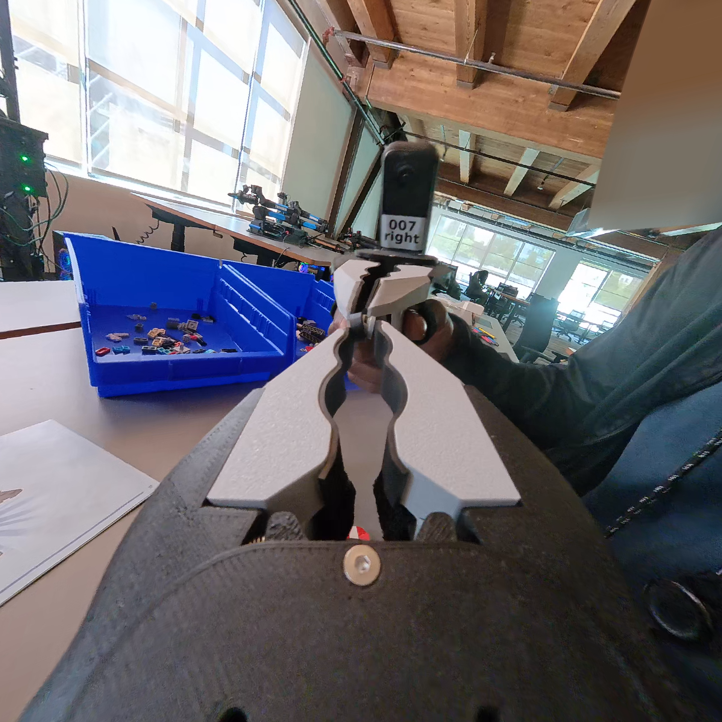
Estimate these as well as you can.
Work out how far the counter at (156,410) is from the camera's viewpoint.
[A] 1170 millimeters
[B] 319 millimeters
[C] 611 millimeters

B

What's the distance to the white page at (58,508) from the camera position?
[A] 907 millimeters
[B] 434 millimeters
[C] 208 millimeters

C

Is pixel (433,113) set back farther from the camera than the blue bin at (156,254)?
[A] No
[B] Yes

B

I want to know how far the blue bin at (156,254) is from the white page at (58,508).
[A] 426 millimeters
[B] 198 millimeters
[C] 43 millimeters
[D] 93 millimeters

A

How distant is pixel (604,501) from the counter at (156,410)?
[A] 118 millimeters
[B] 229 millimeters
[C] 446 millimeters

C

